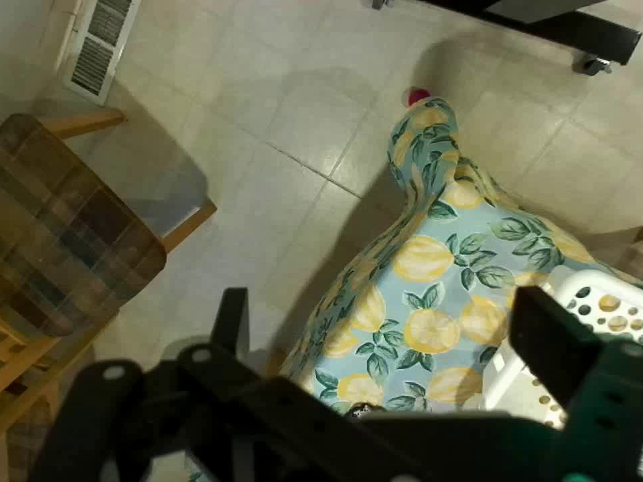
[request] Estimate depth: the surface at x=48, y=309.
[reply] 1.190 meters, roughly.
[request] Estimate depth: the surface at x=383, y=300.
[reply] 0.723 meters, roughly.
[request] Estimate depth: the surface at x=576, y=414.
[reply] 0.090 meters, roughly.
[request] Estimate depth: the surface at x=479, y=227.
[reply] 0.661 meters, roughly.
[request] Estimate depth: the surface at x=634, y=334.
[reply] 0.672 meters, roughly.
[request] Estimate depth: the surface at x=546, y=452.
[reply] 0.080 meters, roughly.
